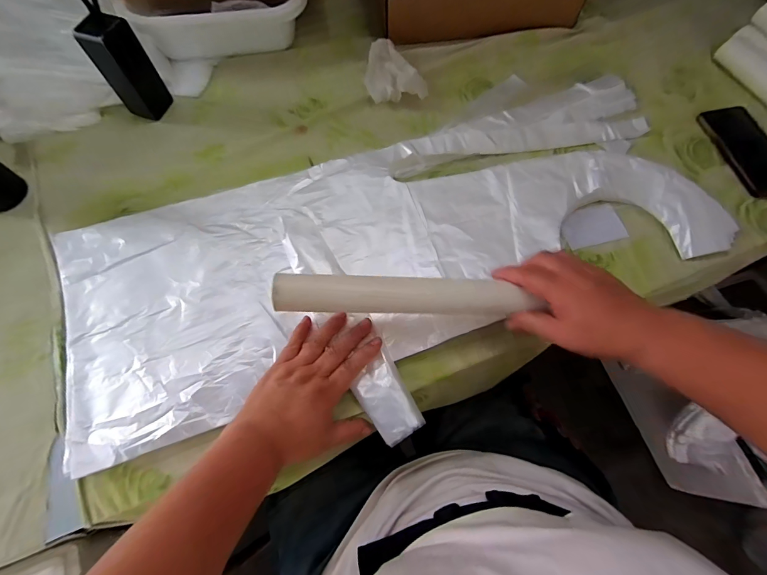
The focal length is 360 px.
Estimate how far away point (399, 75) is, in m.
0.586
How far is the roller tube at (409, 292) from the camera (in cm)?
37.2
